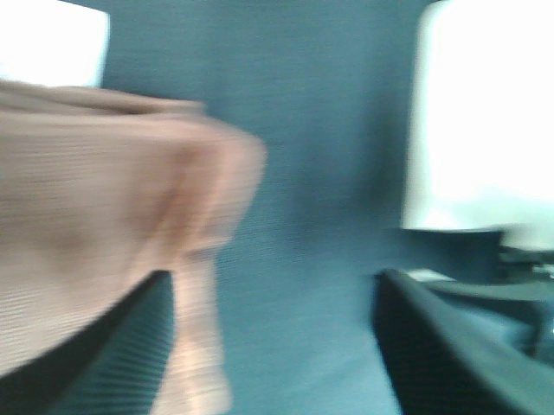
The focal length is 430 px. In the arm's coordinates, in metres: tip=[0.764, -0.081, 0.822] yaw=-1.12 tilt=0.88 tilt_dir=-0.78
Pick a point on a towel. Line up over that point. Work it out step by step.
Towel: pixel (105, 217)
Where the gripper would land: (112, 248)
Offset right in the picture ≈ -0.004 m
Offset up in the picture ≈ 0.013 m
Picture right, in the arm's axes = (cos(yaw), sin(yaw)) = (cos(-1.12), sin(-1.12)) = (0.436, -0.900)
Picture up, in the arm's axes = (-sin(yaw), cos(yaw)) = (0.900, 0.436)
Move = offset right × picture right + offset up × picture up = -0.004 × (0.436, -0.900) + 0.013 × (0.900, 0.436) = (0.010, 0.009) m
Goal = tip + move = (0.764, -0.081) + (0.010, 0.009) = (0.774, -0.072) m
Distance to move = √(0.010² + 0.009²) = 0.013 m
Lined up already (within 0.02 m)? 0.013 < 0.02, so yes
